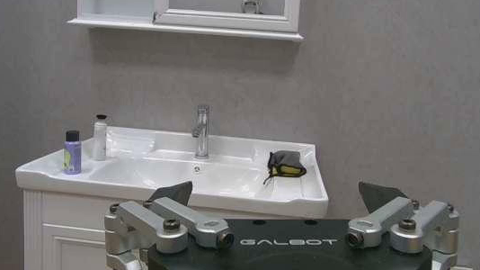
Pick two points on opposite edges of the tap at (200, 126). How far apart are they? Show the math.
Real size ≈ 19.4 cm
Edges: (199, 158), (201, 105)
Size in the image = √((201 - 199)² + (158 - 105)²) = 53 px
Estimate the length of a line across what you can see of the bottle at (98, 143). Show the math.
Real size ≈ 15.4 cm
Edges: (98, 160), (100, 114)
Size in the image = √((100 - 98)² + (160 - 114)²) = 46 px
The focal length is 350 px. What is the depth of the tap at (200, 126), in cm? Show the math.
Distance = focal length × real size / size in the image = 350 × 19.4 / 53 = 128.1 cm
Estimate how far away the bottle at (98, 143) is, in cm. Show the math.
Distance = focal length × real size / size in the image = 350 × 15.4 / 46 = 117.2 cm
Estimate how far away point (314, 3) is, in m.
1.23
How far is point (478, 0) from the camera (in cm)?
119.3
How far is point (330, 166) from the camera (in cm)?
131.2
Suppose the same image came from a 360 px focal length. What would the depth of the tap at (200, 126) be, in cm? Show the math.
Distance = focal length × real size / size in the image = 360 × 19.4 / 53 = 131.8 cm
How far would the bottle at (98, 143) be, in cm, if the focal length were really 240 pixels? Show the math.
Distance = focal length × real size / size in the image = 240 × 15.4 / 46 = 80.3 cm
